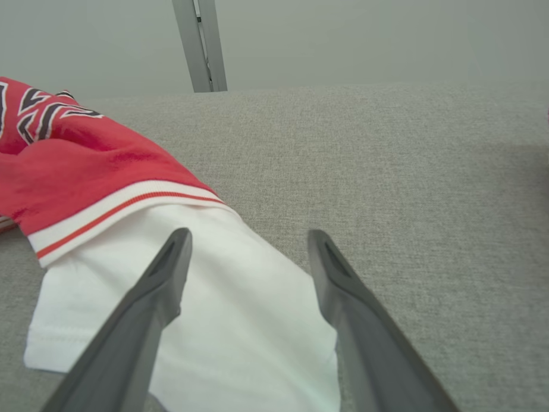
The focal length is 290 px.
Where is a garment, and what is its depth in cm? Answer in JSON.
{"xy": [28, 164], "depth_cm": 15.0}
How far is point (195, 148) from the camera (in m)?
0.233
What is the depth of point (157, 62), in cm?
60.7
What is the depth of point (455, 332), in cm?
11.1
